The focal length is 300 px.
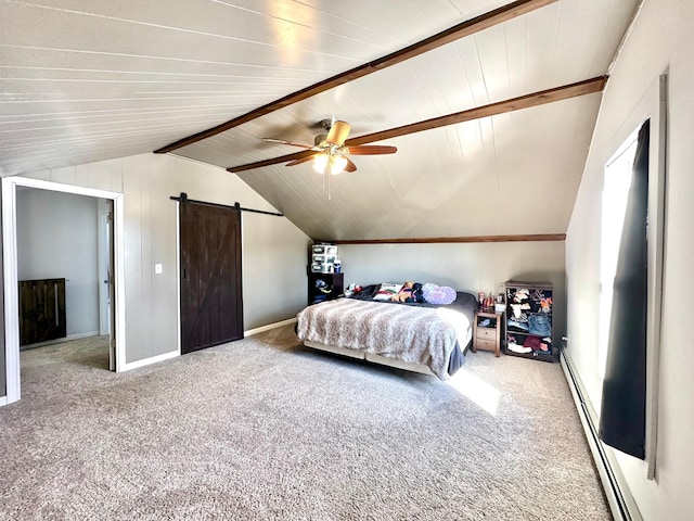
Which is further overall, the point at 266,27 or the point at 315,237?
the point at 315,237

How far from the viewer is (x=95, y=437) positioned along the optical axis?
2207mm

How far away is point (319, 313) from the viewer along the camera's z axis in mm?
3896

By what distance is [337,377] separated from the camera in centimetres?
330

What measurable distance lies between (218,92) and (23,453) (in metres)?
2.79

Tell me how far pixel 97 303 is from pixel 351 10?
5992mm

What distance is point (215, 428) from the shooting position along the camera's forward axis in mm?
2330

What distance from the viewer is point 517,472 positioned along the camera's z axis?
1.85 m

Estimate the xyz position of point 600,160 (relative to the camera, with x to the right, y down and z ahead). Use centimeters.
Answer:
(197, -78, 231)

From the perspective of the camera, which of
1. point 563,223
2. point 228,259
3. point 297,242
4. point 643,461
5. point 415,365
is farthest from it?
point 297,242

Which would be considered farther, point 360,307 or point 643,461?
point 360,307

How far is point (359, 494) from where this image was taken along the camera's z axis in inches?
66.4

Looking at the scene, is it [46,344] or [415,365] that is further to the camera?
[46,344]

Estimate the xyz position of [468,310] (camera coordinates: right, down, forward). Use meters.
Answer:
(1.63, 0.67, 3.99)

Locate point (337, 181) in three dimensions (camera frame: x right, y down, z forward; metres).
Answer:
(-0.13, -1.10, 4.17)

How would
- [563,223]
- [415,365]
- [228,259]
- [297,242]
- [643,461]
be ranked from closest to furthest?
[643,461], [415,365], [563,223], [228,259], [297,242]

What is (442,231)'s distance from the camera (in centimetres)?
477

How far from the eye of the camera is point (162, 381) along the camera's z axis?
3203 mm

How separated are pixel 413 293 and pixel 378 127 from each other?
2645mm

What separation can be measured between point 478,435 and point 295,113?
3.08 meters

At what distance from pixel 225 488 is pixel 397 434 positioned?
1.21m

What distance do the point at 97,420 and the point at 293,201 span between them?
3631 millimetres

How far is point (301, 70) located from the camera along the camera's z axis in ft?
6.26
